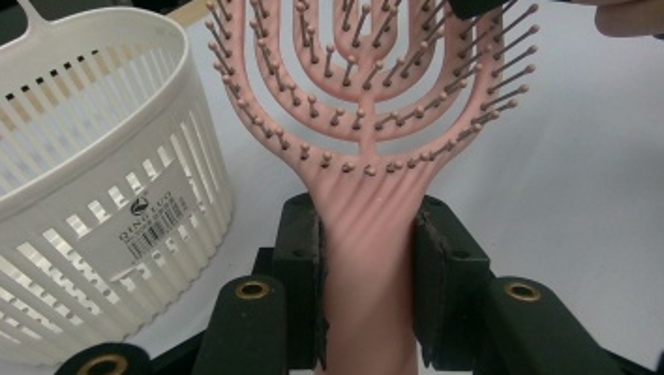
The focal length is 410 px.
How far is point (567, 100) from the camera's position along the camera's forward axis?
0.977ft

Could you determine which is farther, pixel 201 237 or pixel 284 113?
pixel 284 113

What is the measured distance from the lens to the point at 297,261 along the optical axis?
73mm

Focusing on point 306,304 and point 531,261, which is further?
point 531,261

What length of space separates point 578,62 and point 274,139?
33.4 cm

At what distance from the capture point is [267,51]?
0.248 ft

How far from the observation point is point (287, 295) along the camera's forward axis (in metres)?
0.07

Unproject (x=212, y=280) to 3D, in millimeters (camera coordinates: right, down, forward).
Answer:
(-64, 50, 216)

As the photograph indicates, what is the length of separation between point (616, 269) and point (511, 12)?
29.4cm

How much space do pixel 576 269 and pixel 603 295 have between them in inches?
0.64

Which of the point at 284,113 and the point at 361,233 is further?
the point at 284,113

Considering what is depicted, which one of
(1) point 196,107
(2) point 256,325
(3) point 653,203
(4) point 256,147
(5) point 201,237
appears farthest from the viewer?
(4) point 256,147

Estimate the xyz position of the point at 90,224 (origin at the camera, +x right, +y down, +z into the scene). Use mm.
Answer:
(-86, 13, 142)

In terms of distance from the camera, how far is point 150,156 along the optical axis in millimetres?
154

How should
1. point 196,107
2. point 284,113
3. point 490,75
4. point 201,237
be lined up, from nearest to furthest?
point 490,75 < point 196,107 < point 201,237 < point 284,113

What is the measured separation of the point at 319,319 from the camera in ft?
0.26

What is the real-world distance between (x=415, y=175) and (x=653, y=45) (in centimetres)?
36.4

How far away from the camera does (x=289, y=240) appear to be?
8.0 cm

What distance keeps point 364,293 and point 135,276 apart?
12.4 cm

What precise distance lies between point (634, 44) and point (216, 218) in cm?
36.1

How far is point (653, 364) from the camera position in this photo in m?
0.17

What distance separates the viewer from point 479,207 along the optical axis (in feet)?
0.78

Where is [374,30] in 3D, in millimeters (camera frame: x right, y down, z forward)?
(8, -30, 80)
